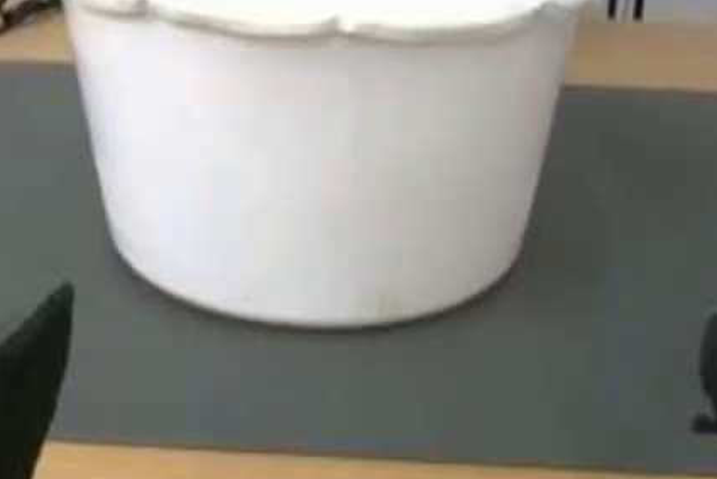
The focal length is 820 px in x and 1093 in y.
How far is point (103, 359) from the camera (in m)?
0.310
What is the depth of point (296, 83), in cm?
27.7
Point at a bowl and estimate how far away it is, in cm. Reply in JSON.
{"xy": [322, 134], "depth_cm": 28.6}
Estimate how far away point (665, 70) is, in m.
0.662
